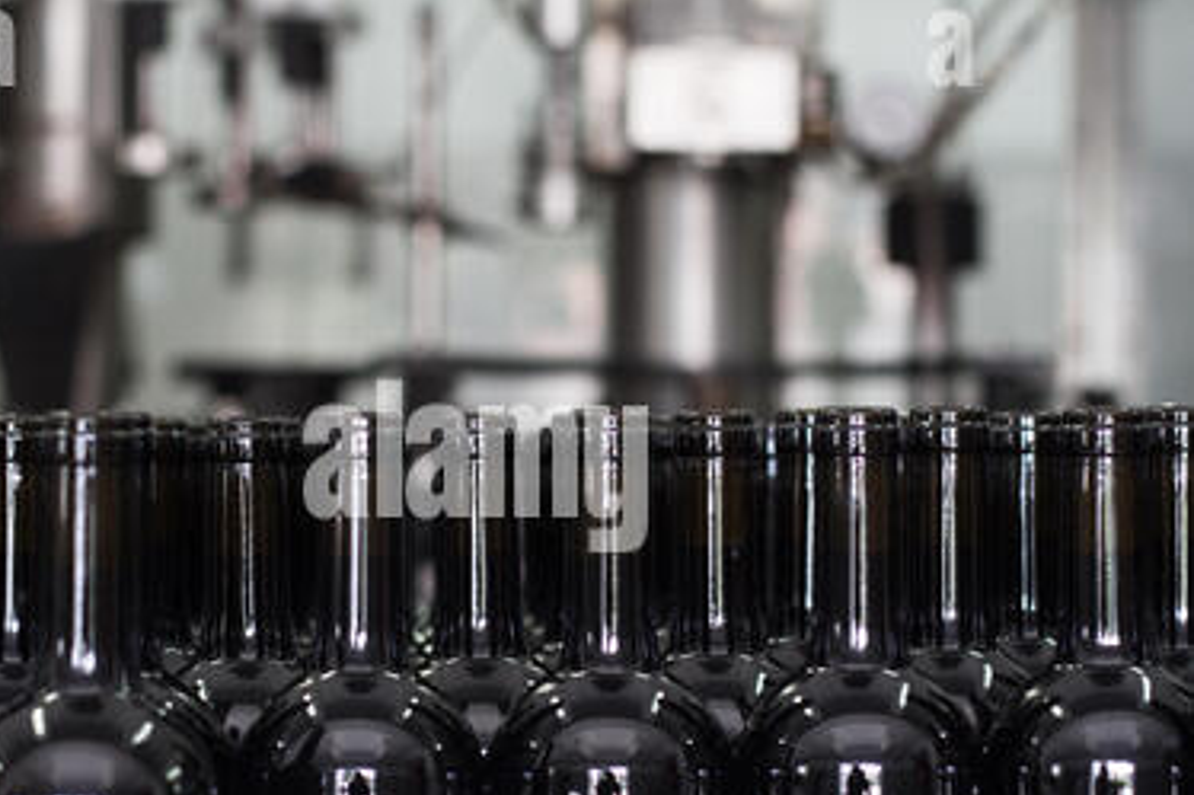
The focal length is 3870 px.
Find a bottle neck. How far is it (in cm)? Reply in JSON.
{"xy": [611, 560], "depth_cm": 122.7}
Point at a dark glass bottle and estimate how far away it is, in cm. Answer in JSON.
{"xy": [857, 729], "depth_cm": 119.2}
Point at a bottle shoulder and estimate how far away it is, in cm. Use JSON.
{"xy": [87, 748], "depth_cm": 114.7}
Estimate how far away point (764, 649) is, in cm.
133.4
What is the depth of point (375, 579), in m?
1.210
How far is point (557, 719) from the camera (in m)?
1.194
